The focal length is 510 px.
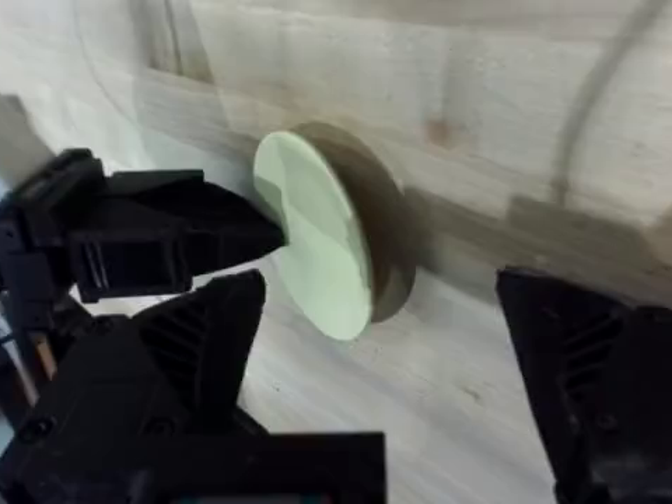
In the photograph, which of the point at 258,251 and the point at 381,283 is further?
the point at 258,251

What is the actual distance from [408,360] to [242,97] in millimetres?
175

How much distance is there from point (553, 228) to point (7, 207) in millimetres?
240

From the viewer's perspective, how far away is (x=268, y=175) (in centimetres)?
29.1

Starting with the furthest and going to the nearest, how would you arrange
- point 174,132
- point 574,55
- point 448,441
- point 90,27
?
point 90,27, point 174,132, point 448,441, point 574,55

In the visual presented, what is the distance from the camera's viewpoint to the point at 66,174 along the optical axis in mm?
282

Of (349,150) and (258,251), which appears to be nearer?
(349,150)

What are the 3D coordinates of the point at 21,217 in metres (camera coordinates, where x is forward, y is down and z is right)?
(0.247, -0.016, -0.143)

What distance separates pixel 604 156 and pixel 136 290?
223 millimetres

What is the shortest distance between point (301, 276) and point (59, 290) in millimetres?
122

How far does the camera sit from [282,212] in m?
0.294

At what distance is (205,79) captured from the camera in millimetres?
316

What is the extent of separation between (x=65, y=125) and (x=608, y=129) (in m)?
0.516

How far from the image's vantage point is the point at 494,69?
180 millimetres

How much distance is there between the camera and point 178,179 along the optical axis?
1.031 feet

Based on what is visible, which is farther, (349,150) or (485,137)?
(349,150)

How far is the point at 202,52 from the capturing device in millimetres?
308

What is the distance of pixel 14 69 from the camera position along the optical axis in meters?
0.569

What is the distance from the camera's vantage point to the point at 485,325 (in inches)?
8.97

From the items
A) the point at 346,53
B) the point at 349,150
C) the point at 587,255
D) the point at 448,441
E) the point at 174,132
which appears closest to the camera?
the point at 587,255

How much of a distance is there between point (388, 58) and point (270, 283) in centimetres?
18.4

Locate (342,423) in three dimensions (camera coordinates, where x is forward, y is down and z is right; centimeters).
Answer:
(35.3, 11.8, 0.5)

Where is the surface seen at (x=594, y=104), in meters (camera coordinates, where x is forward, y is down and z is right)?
(0.160, -0.048, 0.084)
